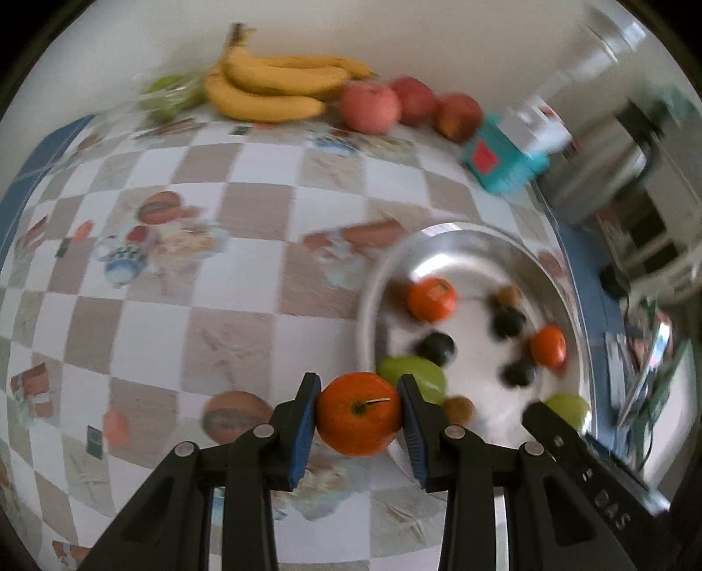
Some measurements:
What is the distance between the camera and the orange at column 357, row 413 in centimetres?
9.3 cm

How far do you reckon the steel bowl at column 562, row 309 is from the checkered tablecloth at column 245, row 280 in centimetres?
29.0 cm

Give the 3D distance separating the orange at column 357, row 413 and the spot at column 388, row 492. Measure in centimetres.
10.3 cm

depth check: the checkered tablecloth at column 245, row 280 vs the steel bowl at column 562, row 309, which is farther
the steel bowl

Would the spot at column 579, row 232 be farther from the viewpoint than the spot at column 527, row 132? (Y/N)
Y

